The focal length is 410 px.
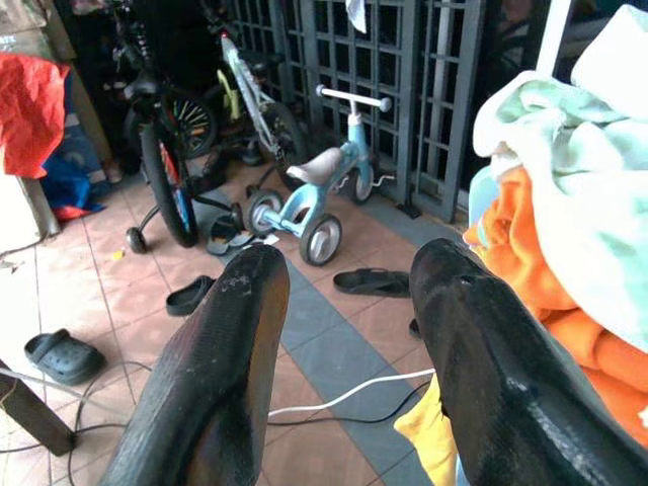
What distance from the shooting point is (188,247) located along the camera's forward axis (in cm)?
139.0

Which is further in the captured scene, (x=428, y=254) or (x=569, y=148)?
(x=569, y=148)

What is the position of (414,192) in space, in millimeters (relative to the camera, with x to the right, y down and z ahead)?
(296, -173, 1500)

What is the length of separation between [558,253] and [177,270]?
132.4 centimetres

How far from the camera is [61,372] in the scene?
3.460 ft

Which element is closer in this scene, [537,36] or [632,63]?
[632,63]

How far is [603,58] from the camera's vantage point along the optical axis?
0.255m

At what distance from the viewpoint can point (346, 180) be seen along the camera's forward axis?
61.83 inches

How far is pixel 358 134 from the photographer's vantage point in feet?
4.701

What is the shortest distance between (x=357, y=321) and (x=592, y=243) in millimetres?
963

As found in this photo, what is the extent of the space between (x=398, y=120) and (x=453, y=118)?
239 mm

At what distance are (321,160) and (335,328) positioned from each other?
546 mm

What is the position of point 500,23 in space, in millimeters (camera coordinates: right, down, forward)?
(460, -595, 1141)

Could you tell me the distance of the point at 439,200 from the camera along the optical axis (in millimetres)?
1444

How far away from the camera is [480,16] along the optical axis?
3.572 ft

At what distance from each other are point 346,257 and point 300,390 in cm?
48.2

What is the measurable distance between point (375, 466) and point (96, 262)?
1.167 metres

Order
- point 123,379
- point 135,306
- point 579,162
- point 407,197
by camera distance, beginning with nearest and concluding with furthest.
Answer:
point 579,162 < point 123,379 < point 135,306 < point 407,197

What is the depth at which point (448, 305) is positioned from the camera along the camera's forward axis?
0.257 feet

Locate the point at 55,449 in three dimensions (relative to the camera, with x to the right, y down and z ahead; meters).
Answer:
(-0.613, 0.459, 0.914)

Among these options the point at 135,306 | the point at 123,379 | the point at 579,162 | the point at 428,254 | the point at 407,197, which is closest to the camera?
the point at 428,254

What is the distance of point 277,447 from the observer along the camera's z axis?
3.009 ft

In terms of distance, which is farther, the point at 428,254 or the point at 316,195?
the point at 316,195
